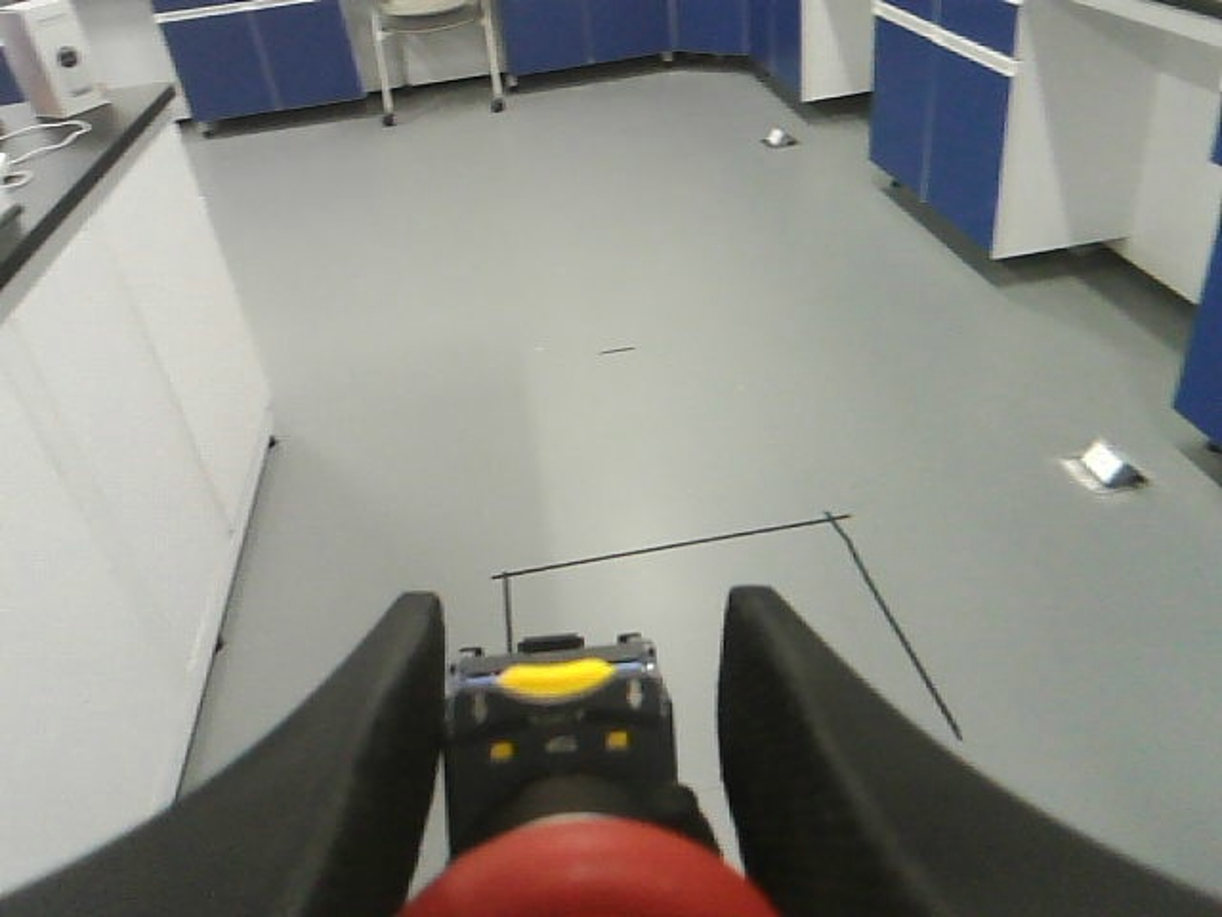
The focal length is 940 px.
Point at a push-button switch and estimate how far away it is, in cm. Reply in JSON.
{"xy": [560, 738], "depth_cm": 10.7}
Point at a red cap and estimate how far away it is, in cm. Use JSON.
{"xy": [583, 883], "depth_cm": 8.0}
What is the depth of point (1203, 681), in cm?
130.8
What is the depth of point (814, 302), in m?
2.37
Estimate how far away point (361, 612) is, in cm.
162.1
